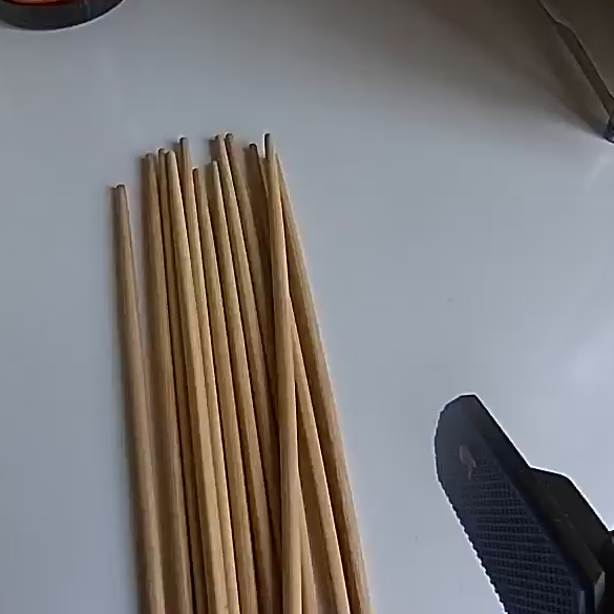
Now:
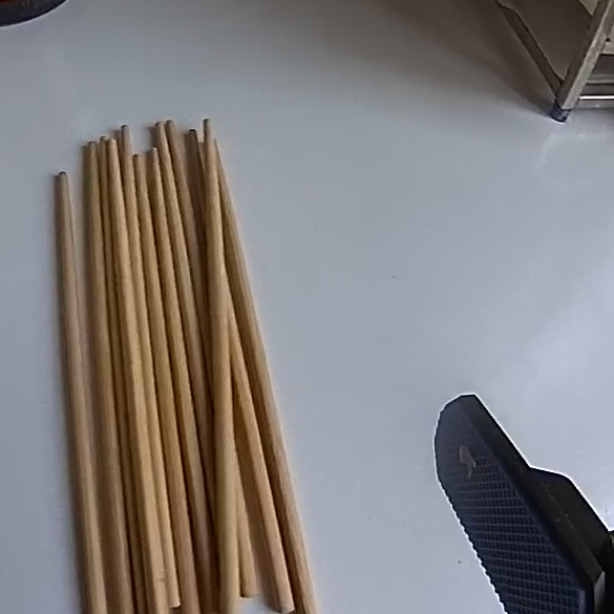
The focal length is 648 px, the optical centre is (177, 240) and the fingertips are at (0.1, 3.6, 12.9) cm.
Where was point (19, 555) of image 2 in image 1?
[76, 577]
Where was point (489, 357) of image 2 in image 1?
[531, 373]
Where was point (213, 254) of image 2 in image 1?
[276, 273]
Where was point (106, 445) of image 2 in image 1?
[169, 467]
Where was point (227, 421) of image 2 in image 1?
[291, 443]
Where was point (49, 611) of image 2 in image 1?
out of view
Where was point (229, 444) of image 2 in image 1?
[293, 467]
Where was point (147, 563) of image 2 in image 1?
[210, 587]
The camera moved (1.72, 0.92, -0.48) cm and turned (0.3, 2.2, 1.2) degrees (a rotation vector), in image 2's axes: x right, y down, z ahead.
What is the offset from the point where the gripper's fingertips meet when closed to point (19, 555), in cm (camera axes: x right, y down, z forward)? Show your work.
Same point in image 1: (76, 577)
Lens distortion: too large to triangulate
Depth by eye ~ 22.7 cm
Right of the camera ~ -6.2 cm
Down from the camera ~ 12.4 cm
Offset = (right, down, depth) - fingertips = (-6.2, 12.4, 22.7) - (0.1, 3.6, 12.9) = (-6.3, 8.8, 9.8) cm
Between the fingers? no
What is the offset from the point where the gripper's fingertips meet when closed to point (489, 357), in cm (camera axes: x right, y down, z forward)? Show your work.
Same point in image 1: (531, 373)
Lens distortion: too large to triangulate
Depth by eye ~ 26.3 cm
Right of the camera ~ 14.0 cm
Down from the camera ~ 5.3 cm
Offset = (right, down, depth) - fingertips = (14.0, 5.3, 26.3) - (0.1, 3.6, 12.9) = (13.9, 1.7, 13.4) cm
Between the fingers? no
